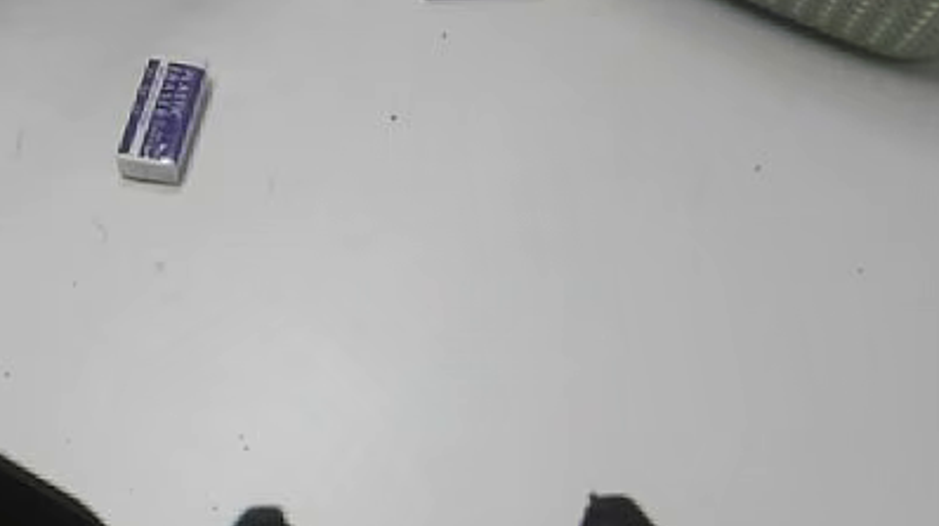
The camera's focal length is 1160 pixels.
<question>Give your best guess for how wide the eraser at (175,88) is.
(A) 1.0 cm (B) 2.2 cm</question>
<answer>B</answer>
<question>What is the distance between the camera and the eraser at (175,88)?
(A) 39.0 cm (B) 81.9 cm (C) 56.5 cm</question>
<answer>A</answer>
